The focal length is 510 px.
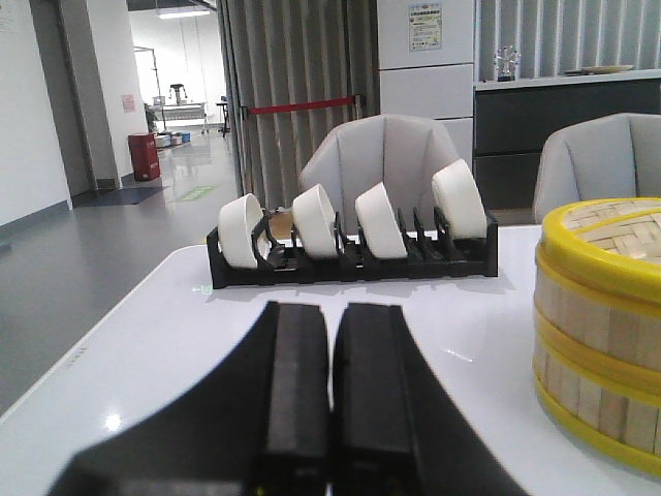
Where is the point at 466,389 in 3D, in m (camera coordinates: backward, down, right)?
(-0.455, 0.146, 0.120)

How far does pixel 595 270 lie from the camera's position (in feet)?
1.15

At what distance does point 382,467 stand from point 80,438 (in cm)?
44.0

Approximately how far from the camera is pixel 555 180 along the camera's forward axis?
100.2cm

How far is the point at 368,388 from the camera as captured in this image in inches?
3.36

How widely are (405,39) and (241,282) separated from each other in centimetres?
263.9

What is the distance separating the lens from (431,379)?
89 mm

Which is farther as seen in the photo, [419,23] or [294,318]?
[419,23]

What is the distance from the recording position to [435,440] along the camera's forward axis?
75mm

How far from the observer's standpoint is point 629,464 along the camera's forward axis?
0.35m

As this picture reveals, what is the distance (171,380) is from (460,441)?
478 mm

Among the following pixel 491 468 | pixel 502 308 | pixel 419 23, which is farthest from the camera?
pixel 419 23

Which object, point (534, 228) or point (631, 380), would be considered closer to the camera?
point (631, 380)

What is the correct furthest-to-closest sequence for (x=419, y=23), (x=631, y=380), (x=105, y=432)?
1. (x=419, y=23)
2. (x=105, y=432)
3. (x=631, y=380)

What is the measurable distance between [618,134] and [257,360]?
1164mm

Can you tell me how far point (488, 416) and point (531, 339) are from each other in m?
0.15

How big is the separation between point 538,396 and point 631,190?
78.9cm

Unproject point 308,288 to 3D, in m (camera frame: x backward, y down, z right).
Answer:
(-0.703, 0.089, -0.032)

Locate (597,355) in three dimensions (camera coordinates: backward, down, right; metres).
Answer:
(-0.357, 0.091, 0.186)

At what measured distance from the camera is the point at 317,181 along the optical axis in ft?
4.96

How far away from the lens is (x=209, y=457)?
6.7cm

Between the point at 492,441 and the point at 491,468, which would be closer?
the point at 491,468

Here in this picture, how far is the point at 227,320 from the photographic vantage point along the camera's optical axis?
2.054 feet
